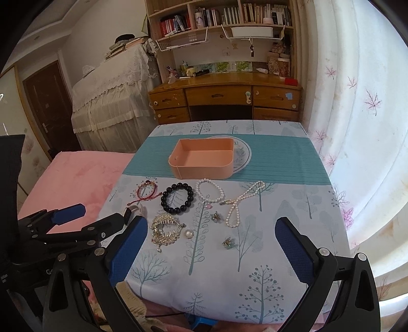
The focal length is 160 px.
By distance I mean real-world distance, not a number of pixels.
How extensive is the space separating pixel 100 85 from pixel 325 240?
6.775ft

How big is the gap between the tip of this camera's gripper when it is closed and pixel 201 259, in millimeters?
193

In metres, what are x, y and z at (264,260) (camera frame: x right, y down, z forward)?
(0.102, 0.159, 0.253)

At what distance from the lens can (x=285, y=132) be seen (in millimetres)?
536

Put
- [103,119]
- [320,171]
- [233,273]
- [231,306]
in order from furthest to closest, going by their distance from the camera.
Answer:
1. [103,119]
2. [320,171]
3. [233,273]
4. [231,306]

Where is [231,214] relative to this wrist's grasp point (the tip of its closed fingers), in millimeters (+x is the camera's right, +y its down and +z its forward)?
(44, 48, 209)

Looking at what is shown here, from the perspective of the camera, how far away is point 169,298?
0.719 feet

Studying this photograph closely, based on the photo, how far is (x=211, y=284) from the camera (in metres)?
0.237

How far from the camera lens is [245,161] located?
451 millimetres

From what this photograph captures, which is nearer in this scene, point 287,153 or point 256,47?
point 287,153

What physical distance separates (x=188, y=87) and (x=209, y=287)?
1.182 meters

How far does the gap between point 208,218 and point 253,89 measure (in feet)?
3.046

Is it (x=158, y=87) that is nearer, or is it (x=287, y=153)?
(x=287, y=153)

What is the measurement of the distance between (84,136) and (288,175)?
2.405 m

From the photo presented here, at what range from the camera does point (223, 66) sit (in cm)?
128.2

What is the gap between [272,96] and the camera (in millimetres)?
899

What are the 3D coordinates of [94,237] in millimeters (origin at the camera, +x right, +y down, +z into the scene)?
(-93, 49, 92)

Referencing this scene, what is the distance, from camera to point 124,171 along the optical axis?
0.503 m

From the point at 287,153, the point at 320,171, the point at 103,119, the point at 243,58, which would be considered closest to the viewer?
the point at 320,171

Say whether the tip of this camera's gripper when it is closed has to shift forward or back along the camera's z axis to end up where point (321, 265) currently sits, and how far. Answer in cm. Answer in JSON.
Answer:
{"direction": "back", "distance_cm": 7.3}

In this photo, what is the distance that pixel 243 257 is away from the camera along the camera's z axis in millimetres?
266

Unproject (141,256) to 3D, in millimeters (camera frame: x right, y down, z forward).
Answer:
(-153, 176, 287)

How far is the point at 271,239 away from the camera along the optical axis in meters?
0.281

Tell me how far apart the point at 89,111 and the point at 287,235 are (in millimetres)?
2067

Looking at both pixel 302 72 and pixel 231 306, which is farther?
pixel 302 72

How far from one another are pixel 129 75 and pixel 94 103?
610 mm

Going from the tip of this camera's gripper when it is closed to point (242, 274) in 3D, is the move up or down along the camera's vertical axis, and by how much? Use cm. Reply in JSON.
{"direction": "down", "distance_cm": 14.3}
